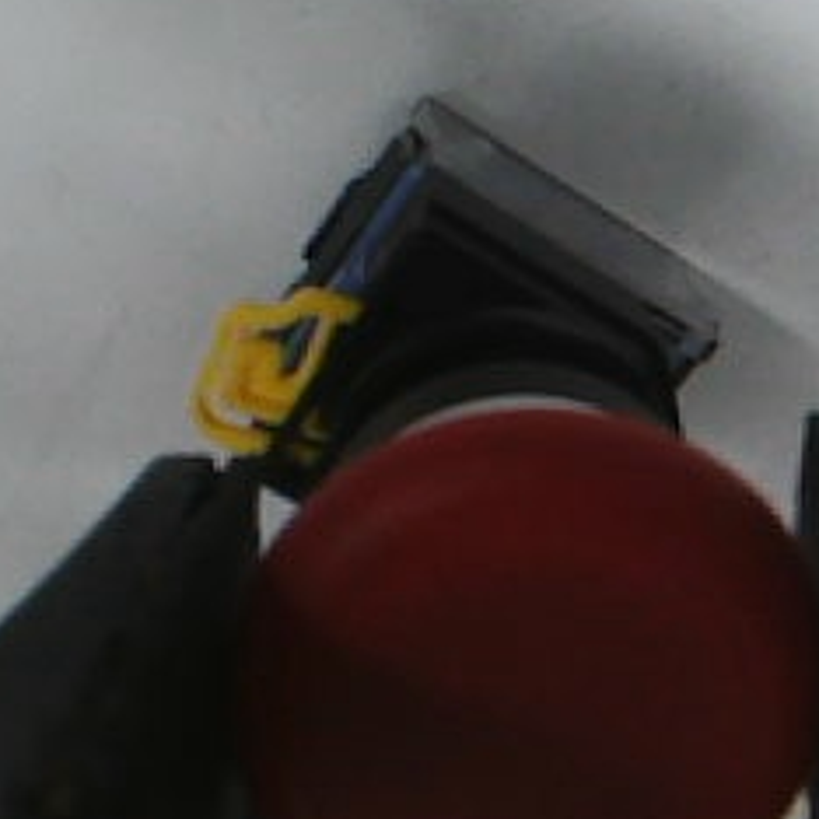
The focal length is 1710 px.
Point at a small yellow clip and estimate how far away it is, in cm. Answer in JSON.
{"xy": [274, 344], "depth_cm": 15.7}
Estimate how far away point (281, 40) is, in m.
0.172
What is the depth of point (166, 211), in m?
0.176
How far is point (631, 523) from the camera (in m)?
0.106
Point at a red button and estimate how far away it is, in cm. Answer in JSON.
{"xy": [530, 708], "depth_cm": 10.8}
